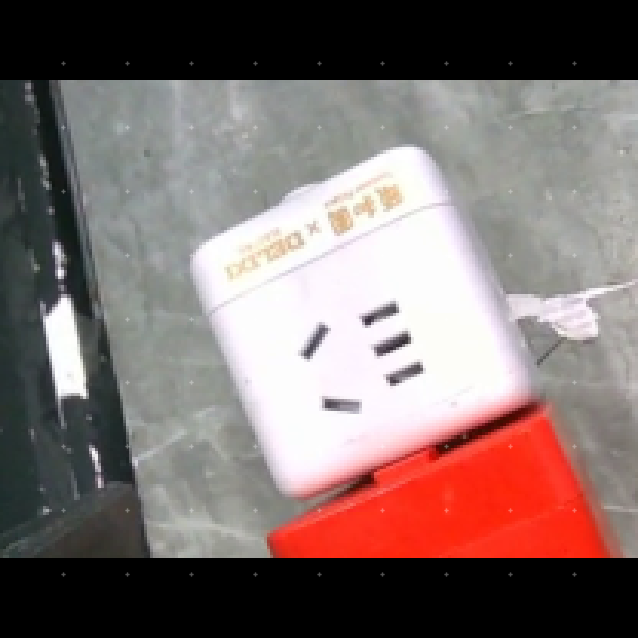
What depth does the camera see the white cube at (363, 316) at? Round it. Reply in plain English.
About 7 inches from the camera.

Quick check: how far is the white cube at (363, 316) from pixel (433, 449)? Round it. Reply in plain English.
Roughly 1 inch.

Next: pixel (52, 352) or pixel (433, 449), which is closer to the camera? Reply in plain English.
pixel (433, 449)

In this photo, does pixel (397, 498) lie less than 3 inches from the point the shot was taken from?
Nope.

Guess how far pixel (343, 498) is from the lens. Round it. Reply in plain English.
Approximately 7 inches.

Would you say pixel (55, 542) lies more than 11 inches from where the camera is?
Nope.

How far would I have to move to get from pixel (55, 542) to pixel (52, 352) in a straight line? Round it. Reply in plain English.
Estimated: 6 inches.

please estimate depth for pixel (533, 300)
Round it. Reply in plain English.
Depth: 9 inches.

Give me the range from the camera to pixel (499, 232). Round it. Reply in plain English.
Depth: 9 inches.

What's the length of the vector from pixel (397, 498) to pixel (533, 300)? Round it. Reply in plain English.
Around 3 inches, point to point.

